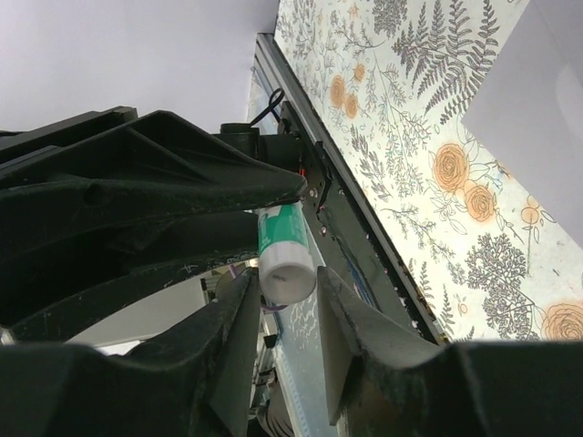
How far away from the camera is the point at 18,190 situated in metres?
0.122

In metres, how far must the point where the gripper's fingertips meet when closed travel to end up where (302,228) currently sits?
0.018

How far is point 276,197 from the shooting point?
0.522 ft

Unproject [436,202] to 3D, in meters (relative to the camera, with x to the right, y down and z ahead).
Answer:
(0.126, -0.014, 0.341)

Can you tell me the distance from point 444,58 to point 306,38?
29.3cm

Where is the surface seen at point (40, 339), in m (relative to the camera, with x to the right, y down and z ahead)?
(-0.092, 0.044, 0.143)

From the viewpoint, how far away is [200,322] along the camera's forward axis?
8.8 cm

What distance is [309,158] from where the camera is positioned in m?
0.572

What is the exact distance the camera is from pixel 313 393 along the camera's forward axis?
686 millimetres

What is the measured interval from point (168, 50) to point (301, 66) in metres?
0.303

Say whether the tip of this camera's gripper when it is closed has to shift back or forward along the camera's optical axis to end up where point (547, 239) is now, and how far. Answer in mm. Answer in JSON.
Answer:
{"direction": "forward", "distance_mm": 98}

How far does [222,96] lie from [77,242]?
2.435 feet

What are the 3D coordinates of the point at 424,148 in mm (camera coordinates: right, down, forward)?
(117, -61, 348)

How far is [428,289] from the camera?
0.364 m

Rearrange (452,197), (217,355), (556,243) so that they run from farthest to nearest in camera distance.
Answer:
(452,197) > (556,243) > (217,355)

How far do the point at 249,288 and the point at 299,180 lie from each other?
64 mm

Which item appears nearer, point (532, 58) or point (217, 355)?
point (217, 355)

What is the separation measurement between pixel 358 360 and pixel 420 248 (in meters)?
0.327

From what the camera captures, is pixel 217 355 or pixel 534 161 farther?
pixel 534 161

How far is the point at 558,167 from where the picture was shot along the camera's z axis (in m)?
0.235

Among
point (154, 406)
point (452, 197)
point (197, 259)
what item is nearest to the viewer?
point (154, 406)

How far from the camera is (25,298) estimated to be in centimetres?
14.5

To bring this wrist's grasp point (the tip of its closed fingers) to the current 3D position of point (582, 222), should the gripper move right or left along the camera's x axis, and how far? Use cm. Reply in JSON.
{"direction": "right", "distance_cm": 16.9}

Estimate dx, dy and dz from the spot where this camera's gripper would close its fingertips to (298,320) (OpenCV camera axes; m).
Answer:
(0.014, 0.166, 0.571)

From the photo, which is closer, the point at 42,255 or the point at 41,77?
the point at 42,255

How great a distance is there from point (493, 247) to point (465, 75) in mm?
130

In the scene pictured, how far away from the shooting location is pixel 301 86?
59.6cm
